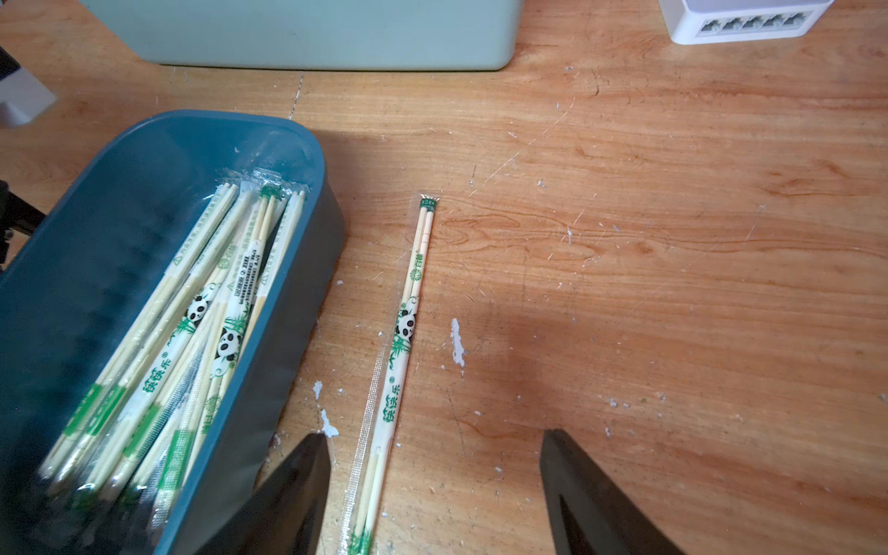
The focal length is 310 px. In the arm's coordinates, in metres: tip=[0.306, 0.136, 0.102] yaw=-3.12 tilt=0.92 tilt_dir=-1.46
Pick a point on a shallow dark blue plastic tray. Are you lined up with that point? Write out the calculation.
Shallow dark blue plastic tray: pixel (81, 278)
Spot straight below the gripper: (454, 440)
Gap right in the image ≈ -0.240 m
Gap up in the image ≈ 0.085 m
Image right, in the arm's axes = (cos(yaw), sin(yaw)) = (cos(-3.12), sin(-3.12)) = (-1.000, -0.022)
Image up, in the arm's axes = (-sin(yaw), cos(yaw)) = (0.022, -1.000)
Move = gap right × image right + gap up × image up = -0.240 × (-1.000, -0.022) + 0.085 × (0.022, -1.000) = (0.242, -0.080) m
Target = tip + move = (0.306, 0.136) + (0.242, -0.080) = (0.548, 0.056) m
Length of the move = √(0.242² + (-0.080)²) = 0.255 m
Lined up (within 0.02 m)? 0.255 ≥ 0.02, so no
